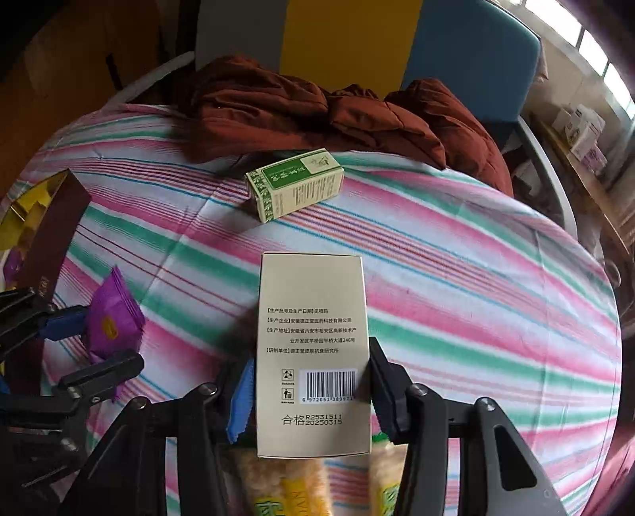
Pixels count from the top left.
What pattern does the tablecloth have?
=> Stripes
Pick the nearer of the small green-and-cream box near <296, 183> and the rust-red jacket near <318, 111>.
=> The small green-and-cream box.
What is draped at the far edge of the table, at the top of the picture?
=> A reddish-brown jacket
Which sits further from the lens, the surface at <416, 274> or the surface at <278, 396>?
=> The surface at <416, 274>.
I'd like the distance from the camera to the striped table near <476, 278>.
=> About 18.0 centimeters.
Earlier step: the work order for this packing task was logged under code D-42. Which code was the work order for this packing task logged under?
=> The work order was logged under code D-42.
Tell me how far into the scene the barcode near <331, 386> sits, measured from the camera.
=> About 9.7 centimeters.
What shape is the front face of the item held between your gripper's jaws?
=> It is a rectangle.
